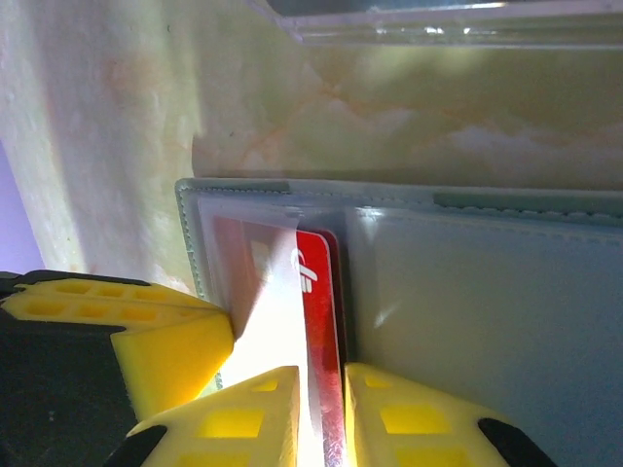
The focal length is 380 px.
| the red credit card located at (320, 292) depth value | 9.3 cm |
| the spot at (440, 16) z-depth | 6.3 cm |
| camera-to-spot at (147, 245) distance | 19.3 cm |
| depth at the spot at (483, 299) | 7.3 cm |
